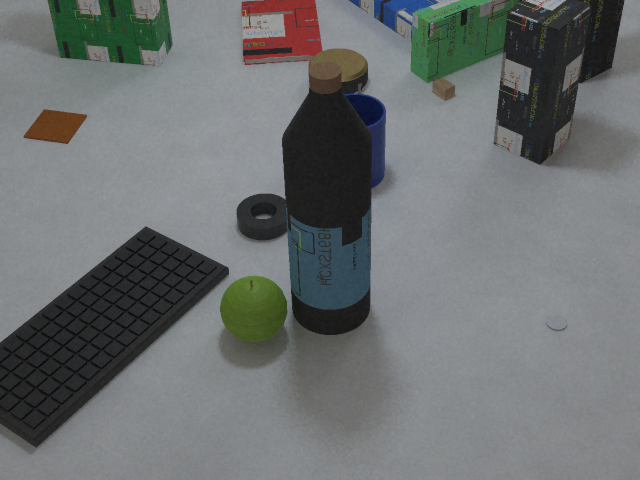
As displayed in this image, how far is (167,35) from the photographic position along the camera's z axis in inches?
61.48

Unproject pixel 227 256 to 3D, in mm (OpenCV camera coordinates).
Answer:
(-110, 20, 1234)

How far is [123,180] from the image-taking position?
1.347 meters

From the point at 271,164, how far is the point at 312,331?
306 millimetres

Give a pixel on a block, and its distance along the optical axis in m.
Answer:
(443, 89), 1.453 m

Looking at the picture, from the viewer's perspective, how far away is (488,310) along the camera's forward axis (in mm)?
1157

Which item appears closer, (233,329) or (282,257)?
(233,329)

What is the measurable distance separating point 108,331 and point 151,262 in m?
0.113

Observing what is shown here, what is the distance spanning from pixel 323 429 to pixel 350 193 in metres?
0.238

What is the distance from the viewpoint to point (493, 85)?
148.8 centimetres

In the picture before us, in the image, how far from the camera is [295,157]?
38.94 inches

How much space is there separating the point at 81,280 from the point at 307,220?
1.022ft

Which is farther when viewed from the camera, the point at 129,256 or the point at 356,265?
the point at 129,256

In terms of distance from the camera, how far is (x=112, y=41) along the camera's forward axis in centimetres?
153.4

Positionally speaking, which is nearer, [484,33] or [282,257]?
[282,257]

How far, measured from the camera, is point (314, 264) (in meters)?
1.068

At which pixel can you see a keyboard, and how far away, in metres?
(97,330), 1.130 metres

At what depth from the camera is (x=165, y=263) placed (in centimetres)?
120.3

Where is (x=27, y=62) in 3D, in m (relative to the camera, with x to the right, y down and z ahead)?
(-0.441, -0.267, 1.565)
